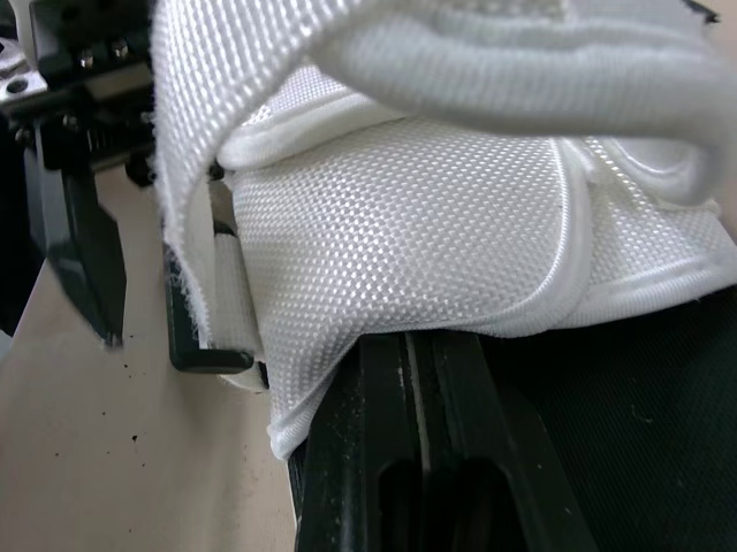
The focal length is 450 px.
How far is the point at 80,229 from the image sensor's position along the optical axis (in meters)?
0.123

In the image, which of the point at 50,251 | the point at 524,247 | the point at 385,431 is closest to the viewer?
the point at 385,431

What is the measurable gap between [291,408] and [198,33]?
6.4cm

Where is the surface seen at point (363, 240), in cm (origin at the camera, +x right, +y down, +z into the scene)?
(-0.2, -0.6, 7.8)

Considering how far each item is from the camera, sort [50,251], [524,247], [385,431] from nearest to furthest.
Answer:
[385,431], [524,247], [50,251]

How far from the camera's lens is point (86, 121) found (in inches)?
5.09

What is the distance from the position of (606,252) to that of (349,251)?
5.0cm

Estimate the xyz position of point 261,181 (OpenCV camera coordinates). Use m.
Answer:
(-0.024, -0.021, 0.099)

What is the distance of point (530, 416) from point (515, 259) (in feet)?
0.089

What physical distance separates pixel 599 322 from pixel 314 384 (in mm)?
57

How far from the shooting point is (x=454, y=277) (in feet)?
0.239

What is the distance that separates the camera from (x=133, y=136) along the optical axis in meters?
0.141

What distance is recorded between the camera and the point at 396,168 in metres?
0.088

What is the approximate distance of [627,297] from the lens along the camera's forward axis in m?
0.089

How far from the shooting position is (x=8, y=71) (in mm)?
124

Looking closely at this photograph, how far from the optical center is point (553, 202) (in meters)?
0.084

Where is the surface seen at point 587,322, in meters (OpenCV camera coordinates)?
(0.042, 0.009, 0.088)

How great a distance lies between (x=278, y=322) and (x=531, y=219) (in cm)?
4.9

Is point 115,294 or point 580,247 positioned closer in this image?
point 580,247

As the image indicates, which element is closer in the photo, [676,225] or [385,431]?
[385,431]

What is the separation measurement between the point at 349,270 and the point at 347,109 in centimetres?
4.0

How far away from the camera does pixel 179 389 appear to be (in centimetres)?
14.1

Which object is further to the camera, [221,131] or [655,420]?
[655,420]
